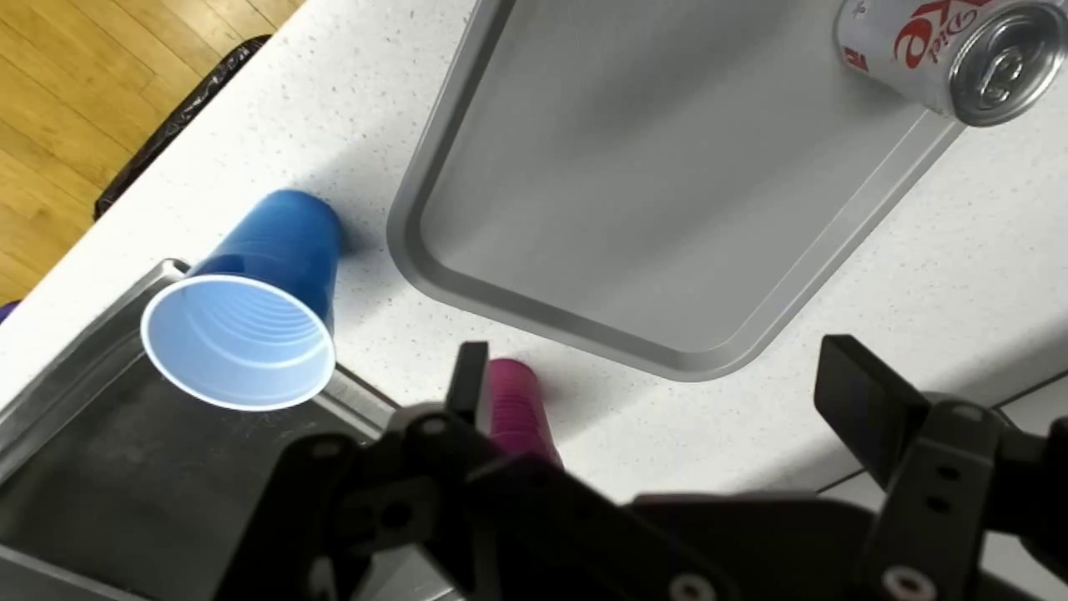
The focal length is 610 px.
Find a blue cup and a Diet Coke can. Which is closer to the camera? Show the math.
Blue cup: pixel (239, 322), depth ≈ 36.7 cm
Diet Coke can: pixel (965, 53), depth ≈ 26.6 cm
Comparison: 26.6 < 36.7
Closer to the camera: Diet Coke can
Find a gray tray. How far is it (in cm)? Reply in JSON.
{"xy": [662, 165], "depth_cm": 39.9}
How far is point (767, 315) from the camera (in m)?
0.477
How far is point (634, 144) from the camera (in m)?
0.389
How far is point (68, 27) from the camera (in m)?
1.104
